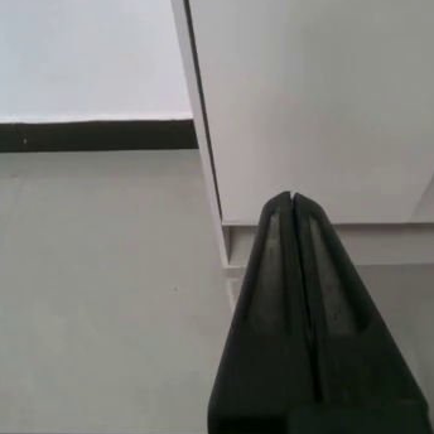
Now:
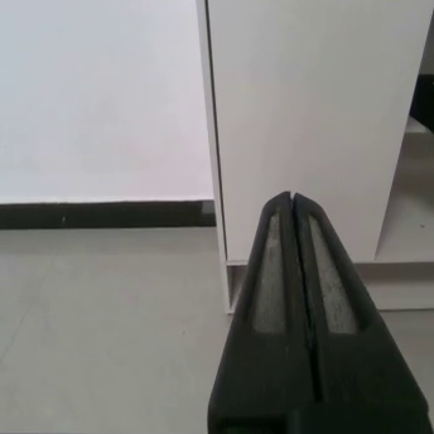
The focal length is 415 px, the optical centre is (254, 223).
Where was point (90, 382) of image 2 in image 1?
[69, 353]
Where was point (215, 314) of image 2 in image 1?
[210, 269]
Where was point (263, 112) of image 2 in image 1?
[267, 38]
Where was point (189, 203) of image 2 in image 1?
[175, 123]
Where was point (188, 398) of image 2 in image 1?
[180, 373]
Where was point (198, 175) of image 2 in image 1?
[185, 89]
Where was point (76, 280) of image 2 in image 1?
[46, 222]
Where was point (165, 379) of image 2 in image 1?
[154, 349]
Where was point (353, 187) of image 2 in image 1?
[395, 141]
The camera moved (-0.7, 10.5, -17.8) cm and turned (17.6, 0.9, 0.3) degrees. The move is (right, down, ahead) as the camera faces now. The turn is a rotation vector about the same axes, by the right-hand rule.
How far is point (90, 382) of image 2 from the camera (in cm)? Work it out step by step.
In image 1: (69, 353)
Lens distortion: small
Without the rotation = (69, 353) rotated by (-17.6, -0.9, -0.3) degrees = (31, 517)
Disparity in y = 517 − 382 = 135 px
Pixels from centre = 517 − 223 = 294 px
Depth = (focal length × move down − pixels from centre × move ahead) / disparity = (415 × 10.5 − 294 × (-17.8)) / 135 = (4357.5 − (-5233.2)) / 135 = 9590.7 / 135 = 71.0 cm
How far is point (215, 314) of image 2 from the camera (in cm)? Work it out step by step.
In image 1: (210, 269)
Lens distortion: small
Without the rotation = (210, 269) rotated by (-17.6, -0.9, -0.3) degrees = (200, 408)
Disparity in y = 408 − 314 = 94 px
Pixels from centre = 408 − 223 = 185 px
Depth = (focal length × move down − pixels from centre × move ahead) / disparity = (415 × 10.5 − 185 × (-17.8)) / 94 = (4357.5 − (-3293)) / 94 = 7650.5 / 94 = 81.4 cm
